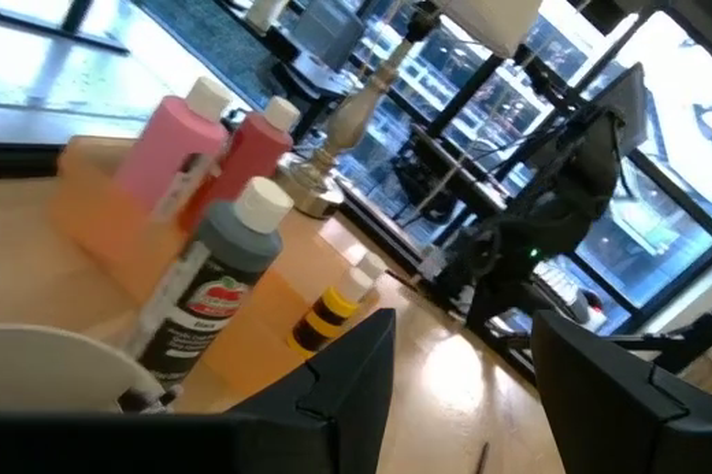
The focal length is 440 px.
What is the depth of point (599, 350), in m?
0.08
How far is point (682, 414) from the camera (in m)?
0.06
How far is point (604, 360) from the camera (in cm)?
7.6
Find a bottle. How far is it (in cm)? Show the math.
Location: (233, 247)
Opposite edges: (180, 256), (242, 302)
Apparent size = sqrt((242 - 180)**2 + (302 - 256)**2) = 77 px
Real size ~ 4.4 cm
Depth = focal length * real size / apparent size = 440 * 4.4 / 77 = 25.1 cm
